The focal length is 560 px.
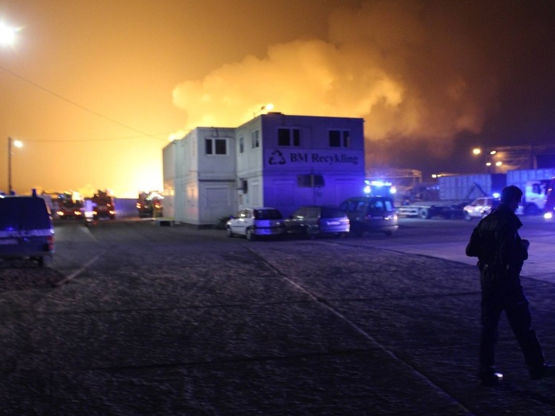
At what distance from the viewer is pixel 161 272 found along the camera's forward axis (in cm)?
1382

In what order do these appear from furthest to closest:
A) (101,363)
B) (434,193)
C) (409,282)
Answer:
(434,193), (409,282), (101,363)

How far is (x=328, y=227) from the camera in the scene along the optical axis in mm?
24463

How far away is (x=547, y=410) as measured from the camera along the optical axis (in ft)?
15.5

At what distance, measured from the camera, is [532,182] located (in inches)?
1543

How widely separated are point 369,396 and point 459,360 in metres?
1.54

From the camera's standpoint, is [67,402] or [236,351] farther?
[236,351]

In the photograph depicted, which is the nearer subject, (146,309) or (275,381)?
(275,381)

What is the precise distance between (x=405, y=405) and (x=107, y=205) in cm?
5432

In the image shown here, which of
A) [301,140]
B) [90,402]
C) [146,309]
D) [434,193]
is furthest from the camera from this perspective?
[434,193]

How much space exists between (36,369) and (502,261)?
5015mm

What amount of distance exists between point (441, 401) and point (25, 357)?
473 centimetres

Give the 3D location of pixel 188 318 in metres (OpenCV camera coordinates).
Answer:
(-1.38, 1.69, 8.70)

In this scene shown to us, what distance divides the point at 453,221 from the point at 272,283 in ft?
95.9

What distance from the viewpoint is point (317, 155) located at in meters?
34.3

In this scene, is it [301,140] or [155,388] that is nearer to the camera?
[155,388]

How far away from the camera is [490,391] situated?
522 cm

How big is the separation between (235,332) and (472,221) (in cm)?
3330

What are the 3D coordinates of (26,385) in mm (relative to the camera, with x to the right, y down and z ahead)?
(-2515, 1781, 5668)

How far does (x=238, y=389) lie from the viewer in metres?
5.47

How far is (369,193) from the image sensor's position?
38727 millimetres

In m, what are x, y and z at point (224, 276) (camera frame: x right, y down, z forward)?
(-1.21, 1.59, 13.02)

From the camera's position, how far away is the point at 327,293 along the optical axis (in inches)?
416
